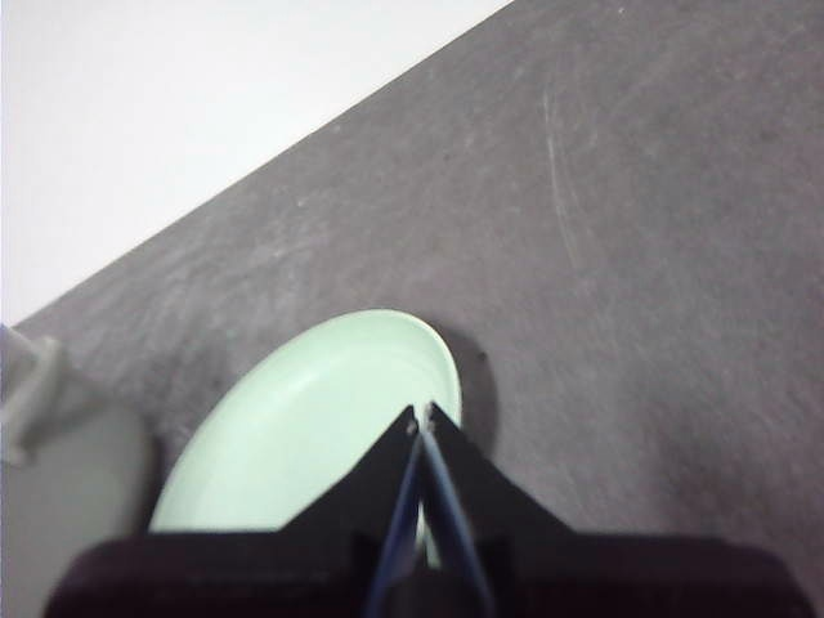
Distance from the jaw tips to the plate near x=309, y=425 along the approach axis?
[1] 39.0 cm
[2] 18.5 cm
2
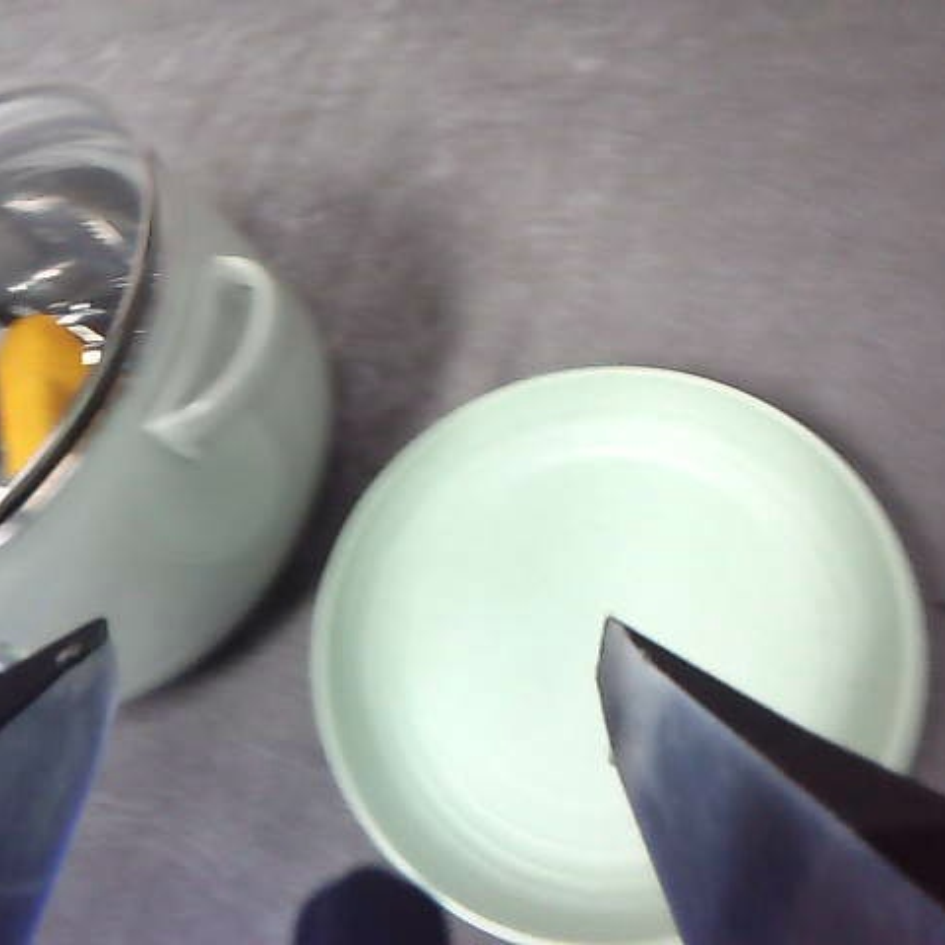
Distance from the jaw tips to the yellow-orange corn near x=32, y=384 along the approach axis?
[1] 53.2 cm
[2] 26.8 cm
2
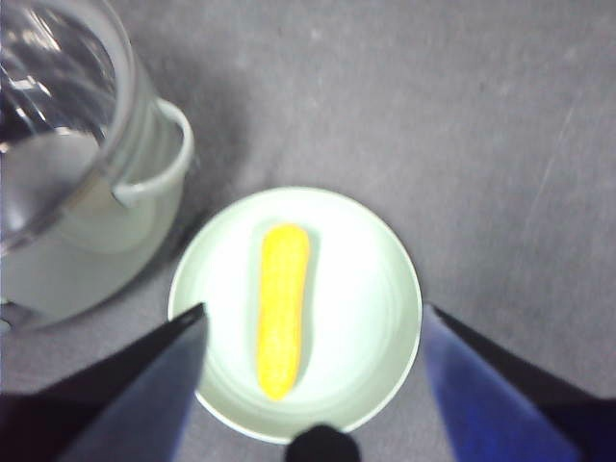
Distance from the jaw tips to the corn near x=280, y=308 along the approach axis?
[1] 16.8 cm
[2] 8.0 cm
1
